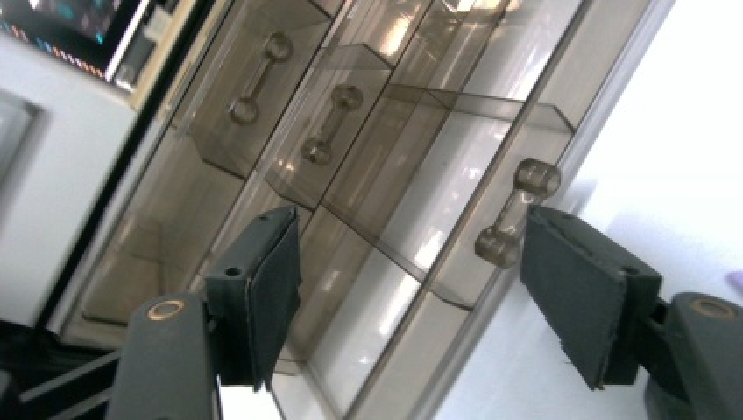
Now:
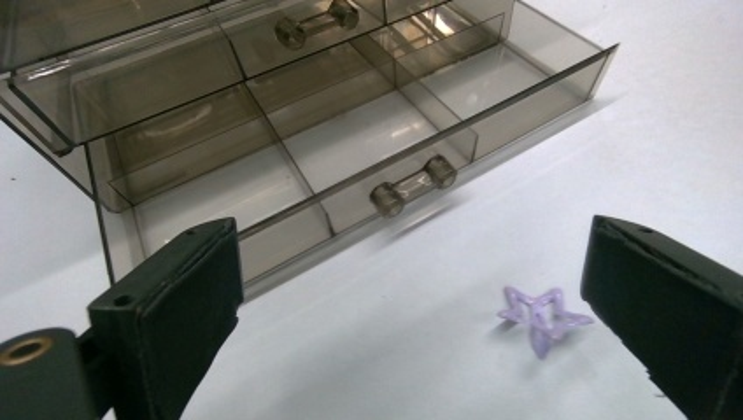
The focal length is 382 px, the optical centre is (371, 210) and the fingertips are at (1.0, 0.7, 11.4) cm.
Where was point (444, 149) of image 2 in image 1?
[528, 143]
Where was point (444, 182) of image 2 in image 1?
[548, 188]
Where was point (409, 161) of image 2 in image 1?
[496, 189]
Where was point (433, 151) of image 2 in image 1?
[514, 160]
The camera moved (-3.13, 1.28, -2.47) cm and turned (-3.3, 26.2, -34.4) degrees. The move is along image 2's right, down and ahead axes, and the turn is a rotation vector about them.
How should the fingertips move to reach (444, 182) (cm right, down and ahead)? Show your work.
Same point in image 1: (548, 188)
Lens distortion: small
Without the rotation = (548, 188) rotated by (3.3, -26.2, 34.4) degrees = (361, 215)
Parallax in x = 361 − 444 = -83 px
Pixels from centre = 361 − 371 = -10 px
Depth = (focal length × move right − pixels from centre × move ahead) / parallax = (382 × (-3.13) − (-10) × (-2.47)) / (-83) = (-1195.66 − 24.7) / (-83) = -1220.36 / (-83) = 14.7 cm
Right of the camera = (x − centre x) × depth / focal length = (444 − 371) × 14.7 / 382 = 2.8 cm
Down from the camera = (y − centre y) × depth / focal length = (182 − 210) × 14.7 / 382 = -1.1 cm
Offset = (right, down, depth) − fingertips = (2.8, -1.1, 14.7) − (1.0, 0.7, 11.4) = (1.8, -1.8, 3.3) cm
Between the fingers? no
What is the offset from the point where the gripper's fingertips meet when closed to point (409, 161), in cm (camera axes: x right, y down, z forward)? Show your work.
Same point in image 1: (496, 189)
Lens distortion: small
Without the rotation = (496, 189) rotated by (3.3, -26.2, 34.4) degrees = (324, 190)
Parallax in x = 324 − 409 = -85 px
Pixels from centre = 324 − 371 = -47 px
Depth = (focal length × move right − pixels from centre × move ahead) / parallax = (382 × (-3.13) − (-47) × (-2.47)) / (-85) = (-1195.66 − 116.09) / (-85) = -1311.75 / (-85) = 15.4 cm
Right of the camera = (x − centre x) × depth / focal length = (409 − 371) × 15.4 / 382 = 1.5 cm
Down from the camera = (y − centre y) × depth / focal length = (161 − 210) × 15.4 / 382 = -2.0 cm
Offset = (right, down, depth) − fingertips = (1.5, -2.0, 15.4) − (1.0, 0.7, 11.4) = (0.5, -2.7, 4.0) cm
Between the fingers? no
